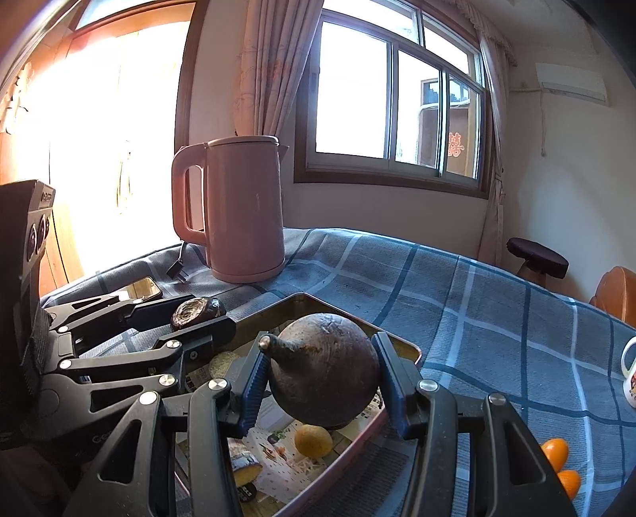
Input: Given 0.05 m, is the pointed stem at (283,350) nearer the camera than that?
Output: no
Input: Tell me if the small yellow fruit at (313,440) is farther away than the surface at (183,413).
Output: yes
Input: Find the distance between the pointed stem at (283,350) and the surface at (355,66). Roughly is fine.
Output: 1.53 m
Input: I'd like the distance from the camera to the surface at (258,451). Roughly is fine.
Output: 0.14 m
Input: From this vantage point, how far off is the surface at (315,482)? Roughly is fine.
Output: 0.09 m
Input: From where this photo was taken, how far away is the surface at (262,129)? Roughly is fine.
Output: 0.85 m
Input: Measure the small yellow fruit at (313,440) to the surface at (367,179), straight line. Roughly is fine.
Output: 1.29 m
